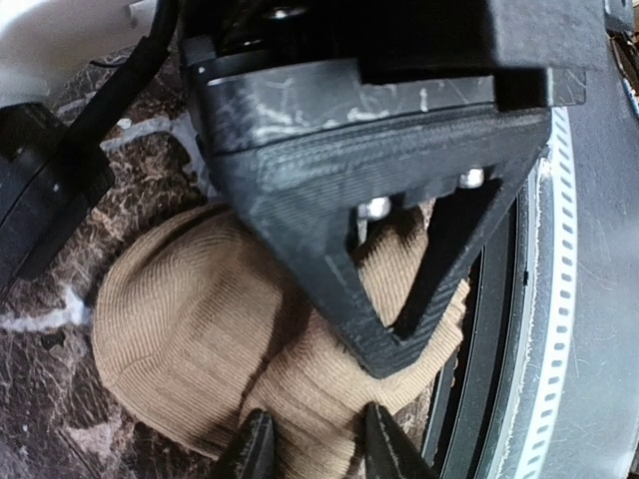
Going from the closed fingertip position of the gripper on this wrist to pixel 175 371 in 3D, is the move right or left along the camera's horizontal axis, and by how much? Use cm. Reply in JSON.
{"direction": "left", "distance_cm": 4.2}

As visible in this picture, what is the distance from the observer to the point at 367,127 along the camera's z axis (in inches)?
1.84

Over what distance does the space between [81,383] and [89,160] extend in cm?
6.8

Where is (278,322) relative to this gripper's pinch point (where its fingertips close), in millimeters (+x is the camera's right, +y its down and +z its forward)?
(-12, -29, 8)

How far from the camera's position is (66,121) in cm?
8.4

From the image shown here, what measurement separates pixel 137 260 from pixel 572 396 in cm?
27.2

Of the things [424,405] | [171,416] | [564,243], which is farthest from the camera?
[564,243]

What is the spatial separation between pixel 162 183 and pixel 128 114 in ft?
0.086

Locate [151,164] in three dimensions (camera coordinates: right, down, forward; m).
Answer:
(-0.048, -0.023, 0.095)

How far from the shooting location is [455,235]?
0.256 ft

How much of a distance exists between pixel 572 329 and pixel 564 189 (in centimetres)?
9.5

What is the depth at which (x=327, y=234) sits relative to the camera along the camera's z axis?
5.5 cm

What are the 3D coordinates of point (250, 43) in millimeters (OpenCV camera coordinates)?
(-11, -35, 53)

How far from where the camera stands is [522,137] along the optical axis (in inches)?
2.40

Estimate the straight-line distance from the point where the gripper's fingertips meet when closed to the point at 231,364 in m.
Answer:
0.031

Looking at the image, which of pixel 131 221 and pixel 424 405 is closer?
pixel 131 221

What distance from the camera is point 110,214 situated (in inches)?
3.49

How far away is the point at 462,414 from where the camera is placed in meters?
0.134

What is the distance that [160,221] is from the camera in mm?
95

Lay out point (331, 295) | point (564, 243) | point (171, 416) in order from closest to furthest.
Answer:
1. point (331, 295)
2. point (171, 416)
3. point (564, 243)

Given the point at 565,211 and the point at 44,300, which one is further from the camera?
the point at 565,211

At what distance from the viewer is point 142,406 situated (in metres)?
0.082

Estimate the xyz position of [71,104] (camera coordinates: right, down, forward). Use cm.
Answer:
(-7.6, -4.4, 8.5)

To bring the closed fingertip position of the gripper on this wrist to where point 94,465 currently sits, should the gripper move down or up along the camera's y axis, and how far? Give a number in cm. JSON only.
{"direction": "down", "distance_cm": 1.7}

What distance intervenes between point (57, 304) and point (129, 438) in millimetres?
46

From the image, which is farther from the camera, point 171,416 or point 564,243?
point 564,243
